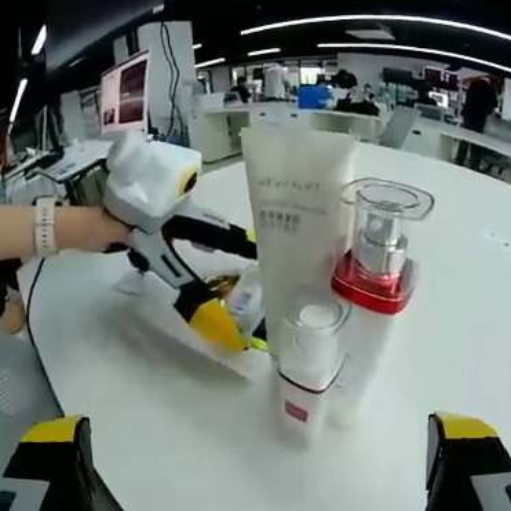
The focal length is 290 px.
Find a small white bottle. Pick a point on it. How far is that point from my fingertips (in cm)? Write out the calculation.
Where the fingertips would meet: pixel (282, 410), depth ≈ 12.8 cm
Small white bottle: pixel (310, 353), depth ≈ 12.2 cm
Forward = object depth - fingertip depth = 12.2 - 12.8 = -0.6 cm
Right of the fingertips ≈ 1.1 cm
Down from the fingertips ≈ -2.9 cm
Total distance = √(forward² + right² + down²) = √((-0.6)² + 1.1² + (-2.9)²) = 3.2 cm
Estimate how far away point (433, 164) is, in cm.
74.3
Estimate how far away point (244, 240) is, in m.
0.32
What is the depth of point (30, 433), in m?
0.07
